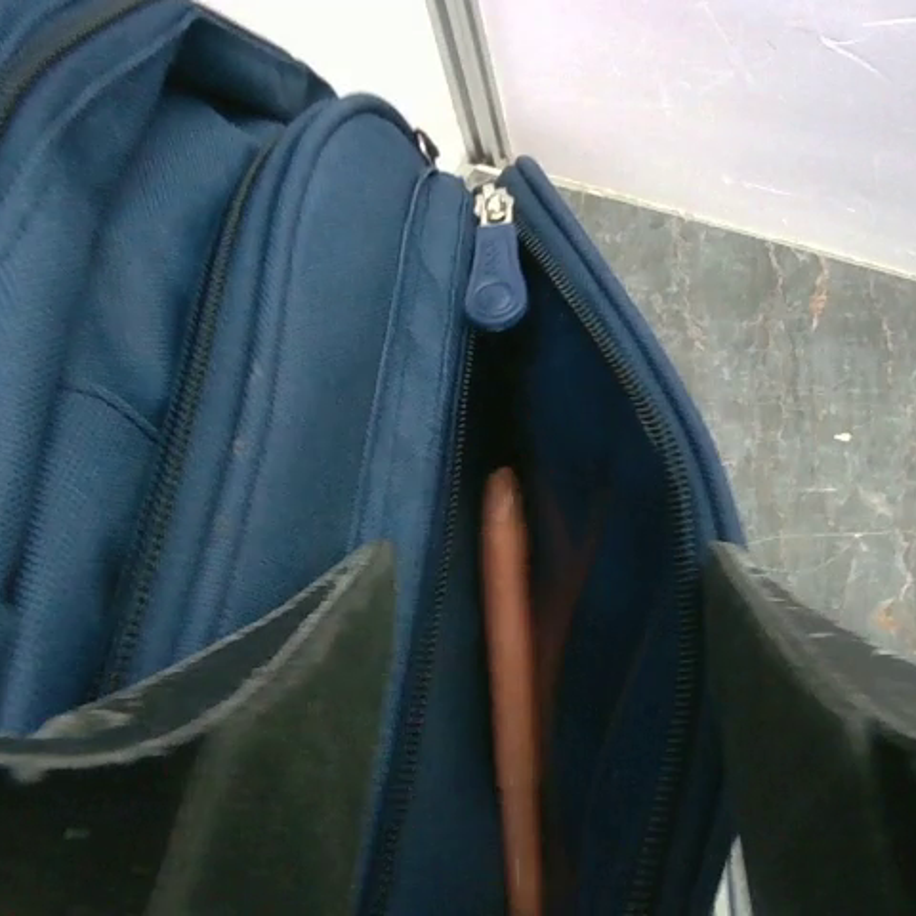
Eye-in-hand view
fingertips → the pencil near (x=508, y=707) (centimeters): 3.4
